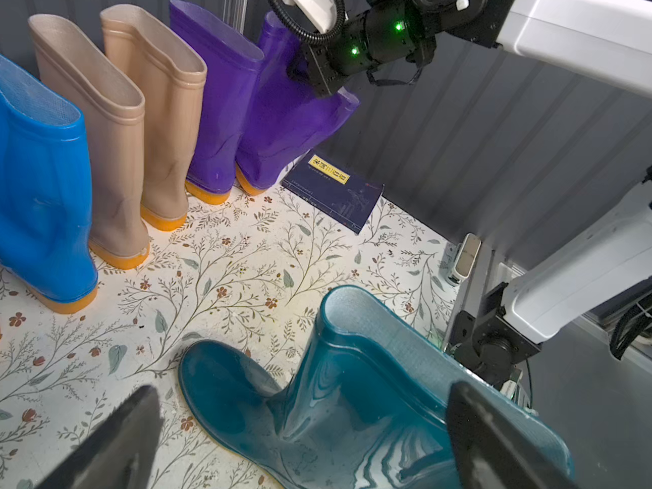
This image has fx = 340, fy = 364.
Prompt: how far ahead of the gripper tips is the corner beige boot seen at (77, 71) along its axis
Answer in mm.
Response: 265mm forward.

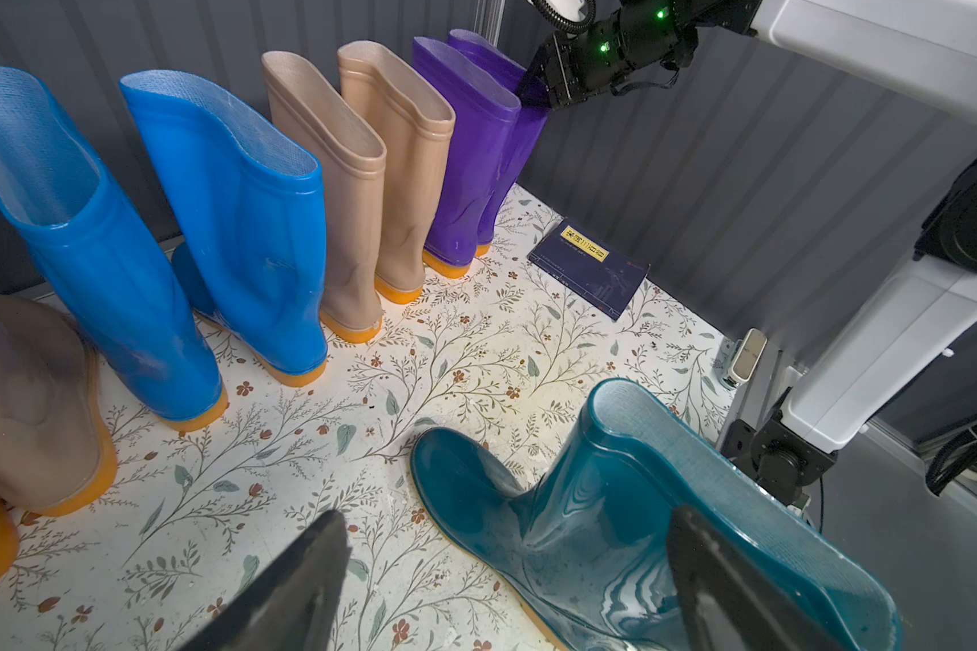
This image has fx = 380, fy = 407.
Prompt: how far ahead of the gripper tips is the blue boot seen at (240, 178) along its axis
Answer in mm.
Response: 225mm forward.

